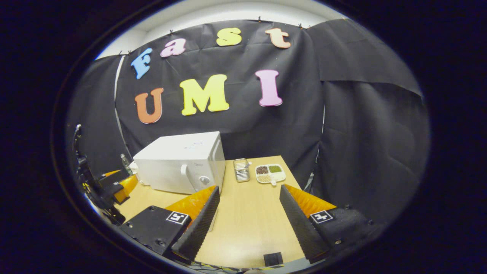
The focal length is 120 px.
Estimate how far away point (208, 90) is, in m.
0.792
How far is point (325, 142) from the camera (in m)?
0.842
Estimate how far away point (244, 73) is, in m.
0.749
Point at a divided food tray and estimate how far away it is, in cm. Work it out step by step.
Position in the image: (270, 173)
Endpoints: (255, 176), (285, 173)
Span in pixels = √((285 − 255)² + (176 − 173)²) = 30 px
Physical span ≈ 16.6 cm
Distance from the camera = focal length × physical span ÷ span in pixels = 120 × 16.6 ÷ 30 = 66.4 cm
